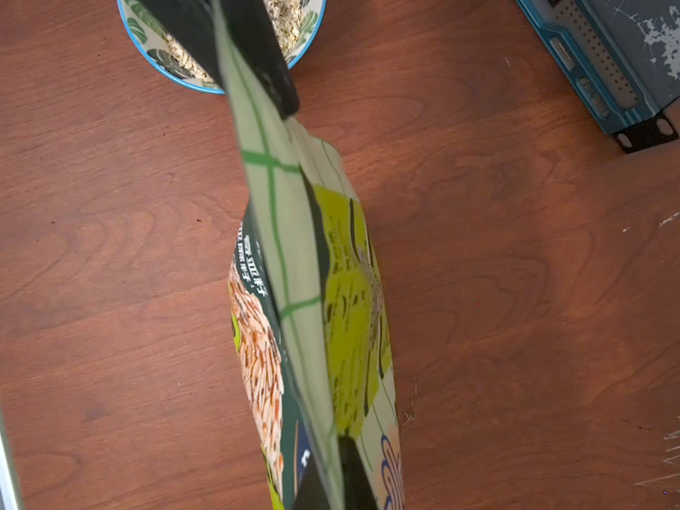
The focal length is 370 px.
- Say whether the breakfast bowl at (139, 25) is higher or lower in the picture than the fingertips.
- Higher
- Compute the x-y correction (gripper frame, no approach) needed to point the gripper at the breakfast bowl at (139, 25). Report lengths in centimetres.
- Left 12.0 cm / up 9.9 cm
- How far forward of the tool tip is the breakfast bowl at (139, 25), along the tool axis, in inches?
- 7.5 in
